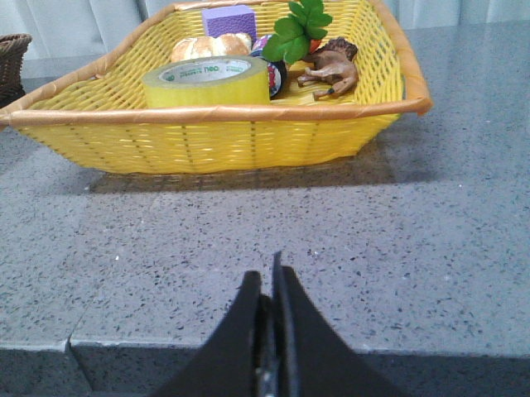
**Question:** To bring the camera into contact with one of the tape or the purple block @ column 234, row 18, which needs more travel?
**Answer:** the purple block

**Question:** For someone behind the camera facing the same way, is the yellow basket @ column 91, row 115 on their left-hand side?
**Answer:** yes

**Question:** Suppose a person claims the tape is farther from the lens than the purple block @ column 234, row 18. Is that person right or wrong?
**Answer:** wrong

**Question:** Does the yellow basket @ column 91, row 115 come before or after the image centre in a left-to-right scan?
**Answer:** before

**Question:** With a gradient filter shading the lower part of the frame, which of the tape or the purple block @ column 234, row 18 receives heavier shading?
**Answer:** the tape

